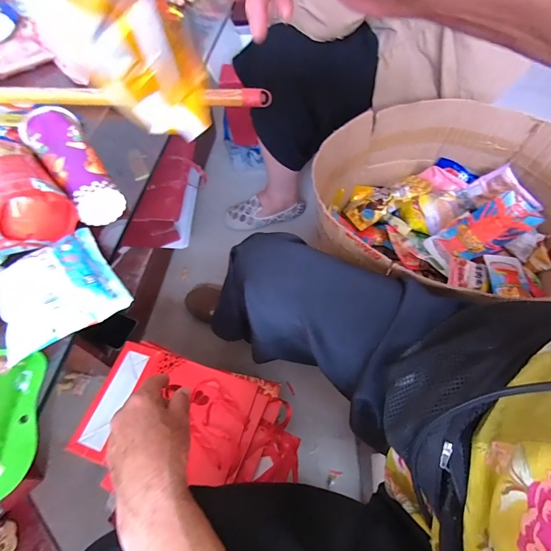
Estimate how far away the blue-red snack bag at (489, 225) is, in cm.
69.6
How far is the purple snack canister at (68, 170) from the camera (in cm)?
44.2
